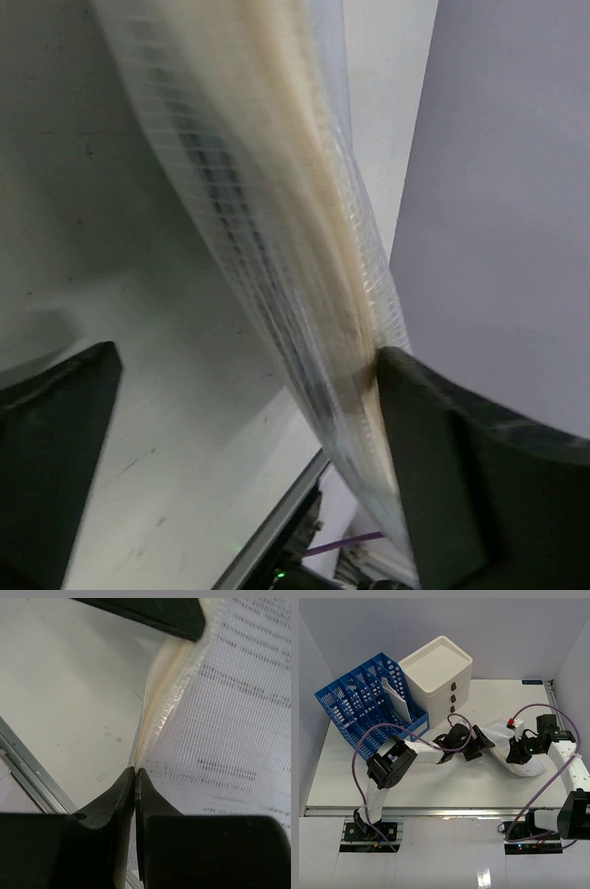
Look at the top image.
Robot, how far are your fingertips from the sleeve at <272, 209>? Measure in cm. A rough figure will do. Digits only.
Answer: 5
